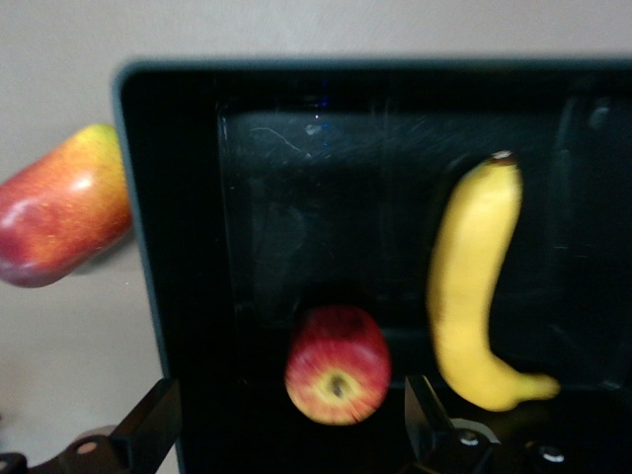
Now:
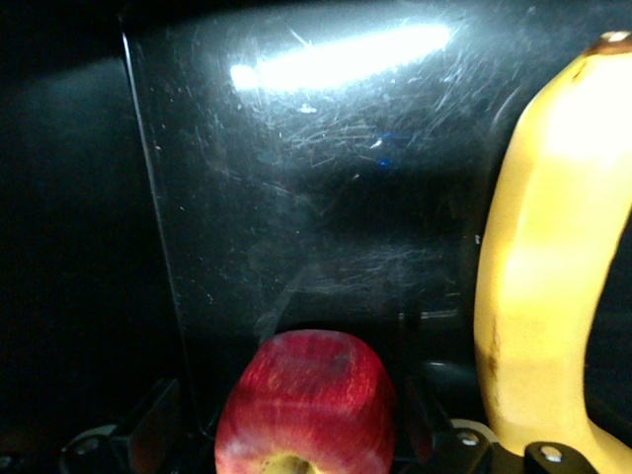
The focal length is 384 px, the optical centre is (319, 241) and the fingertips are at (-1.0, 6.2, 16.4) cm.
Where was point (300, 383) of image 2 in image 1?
[340, 332]
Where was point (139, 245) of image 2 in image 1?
[220, 252]
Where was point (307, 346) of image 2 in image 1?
[336, 313]
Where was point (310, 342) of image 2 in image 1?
[336, 311]
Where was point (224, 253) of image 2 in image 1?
[273, 256]
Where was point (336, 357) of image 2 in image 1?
[355, 318]
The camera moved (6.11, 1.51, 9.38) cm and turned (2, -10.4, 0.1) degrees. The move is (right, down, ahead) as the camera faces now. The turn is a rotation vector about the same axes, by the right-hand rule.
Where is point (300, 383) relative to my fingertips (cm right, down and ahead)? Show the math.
Match in image 1: (340, 332)
Lens distortion: small
Corrected for the turn = (340, 332) rotated by (-2, 10.4, -0.1) degrees = (412, 349)
Parallax in x = 412 - 300 = 112 px
Pixels from centre = 412 - 319 = 93 px
Depth = (focal length * move right - pixels from centre * move ahead) / parallax = (384 * 6.11 - 93 * 9.38) / 112 = (2346.24 - 872.34) / 112 = 1473.9 / 112 = 13.2 cm
Right of the camera = (x - centre x) * depth / focal length = (300 - 319) * 13.2 / 384 = -0.7 cm
Down from the camera = (y - centre y) * depth / focal length = (383 - 241) * 13.2 / 384 = 4.9 cm
Offset = (right, down, depth) - fingertips = (-0.7, 4.9, 13.2) - (-1.0, 6.2, 16.4) = (0.3, -1.3, -3.2) cm
Would closing now pinch that exact spot? maybe
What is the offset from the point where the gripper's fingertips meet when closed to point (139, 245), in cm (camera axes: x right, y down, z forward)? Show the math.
Match in image 1: (220, 252)
Lens distortion: small
Corrected for the turn = (220, 252) rotated by (-2, 10.4, -0.1) degrees = (292, 265)
Parallax in x = 292 - 139 = 153 px
Pixels from centre = 292 - 319 = -27 px
Depth = (focal length * move right - pixels from centre * move ahead) / parallax = (384 * 6.11 - (-27) * 9.38) / 153 = (2346.24 - (-253.26)) / 153 = 2599.5 / 153 = 17.0 cm
Right of the camera = (x - centre x) * depth / focal length = (139 - 319) * 17.0 / 384 = -8.0 cm
Down from the camera = (y - centre y) * depth / focal length = (245 - 241) * 17.0 / 384 = 0.2 cm
Offset = (right, down, depth) - fingertips = (-8.0, 0.2, 17.0) - (-1.0, 6.2, 16.4) = (-7.0, -6.0, 0.6) cm
Would closing now pinch that exact spot? no
